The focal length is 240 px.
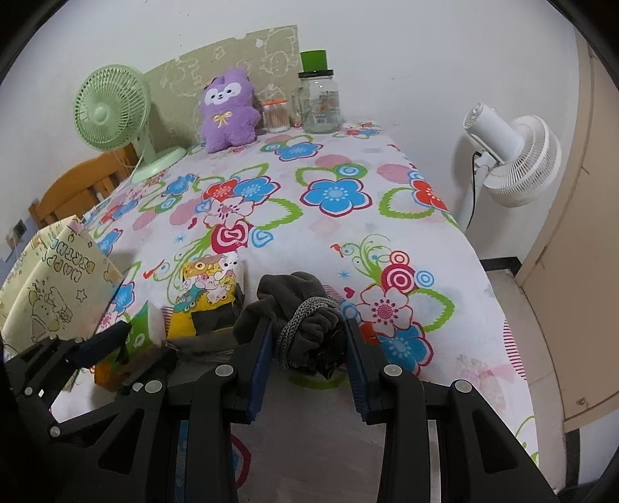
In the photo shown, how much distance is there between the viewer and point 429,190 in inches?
10.11

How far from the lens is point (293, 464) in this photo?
0.315ft

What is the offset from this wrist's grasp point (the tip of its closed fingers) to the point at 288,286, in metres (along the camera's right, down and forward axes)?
(-0.012, -0.025, 0.000)

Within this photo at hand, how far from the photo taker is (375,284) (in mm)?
173

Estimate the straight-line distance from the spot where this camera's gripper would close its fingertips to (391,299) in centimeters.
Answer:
6.8

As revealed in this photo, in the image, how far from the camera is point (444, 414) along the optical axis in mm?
61

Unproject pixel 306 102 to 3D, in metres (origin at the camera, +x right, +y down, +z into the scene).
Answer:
(-0.002, -0.325, 0.397)

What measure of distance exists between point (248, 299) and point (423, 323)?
128 millimetres

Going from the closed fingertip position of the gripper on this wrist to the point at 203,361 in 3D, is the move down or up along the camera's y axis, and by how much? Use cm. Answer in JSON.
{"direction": "down", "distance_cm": 2.8}

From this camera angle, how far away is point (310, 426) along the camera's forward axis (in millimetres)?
111

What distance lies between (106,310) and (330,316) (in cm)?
24.2

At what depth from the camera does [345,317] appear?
154 mm

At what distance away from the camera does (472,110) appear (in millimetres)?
397

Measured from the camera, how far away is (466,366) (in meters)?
0.118

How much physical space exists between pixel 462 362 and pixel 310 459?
109mm

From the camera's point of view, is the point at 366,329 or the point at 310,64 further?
the point at 310,64

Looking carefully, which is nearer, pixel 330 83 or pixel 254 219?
pixel 254 219

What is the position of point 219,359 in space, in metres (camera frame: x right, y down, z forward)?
(-0.057, 0.061, 0.139)

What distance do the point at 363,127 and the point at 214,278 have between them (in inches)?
18.67

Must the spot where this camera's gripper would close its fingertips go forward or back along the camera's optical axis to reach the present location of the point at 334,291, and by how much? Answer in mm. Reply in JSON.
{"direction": "forward", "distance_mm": 42}

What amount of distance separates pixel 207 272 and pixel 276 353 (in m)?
0.090

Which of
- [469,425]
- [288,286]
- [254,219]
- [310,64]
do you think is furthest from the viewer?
[310,64]

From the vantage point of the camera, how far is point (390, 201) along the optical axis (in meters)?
0.245

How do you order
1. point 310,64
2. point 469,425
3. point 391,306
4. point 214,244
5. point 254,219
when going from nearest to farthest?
1. point 469,425
2. point 391,306
3. point 214,244
4. point 254,219
5. point 310,64

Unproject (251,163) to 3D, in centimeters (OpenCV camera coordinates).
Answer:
(-9.4, -17.0, 36.8)

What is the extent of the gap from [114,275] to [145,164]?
0.435 meters

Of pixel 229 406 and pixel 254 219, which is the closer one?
pixel 229 406
